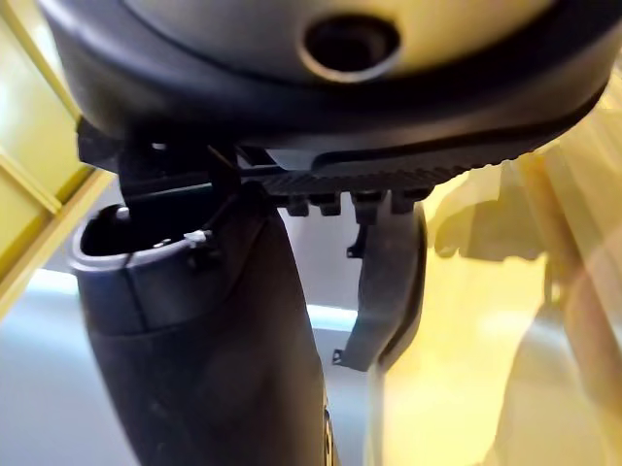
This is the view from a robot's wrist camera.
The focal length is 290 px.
(1) Please tell me the depth of the spot at pixel x=520, y=112 as seen from the camera.
Solution: 5.8cm
(2) From this vantage point, how far off is the spot at pixel x=384, y=144?
Solution: 6.1cm
(3) Quick one: depth of the spot at pixel x=298, y=189?
Solution: 8.1cm
(4) The spot at pixel x=127, y=171 — depth?
Solution: 6.3cm
(5) Give the 3D distance separating the spot at pixel x=185, y=439 and the spot at pixel x=520, y=112.
Solution: 9.1cm
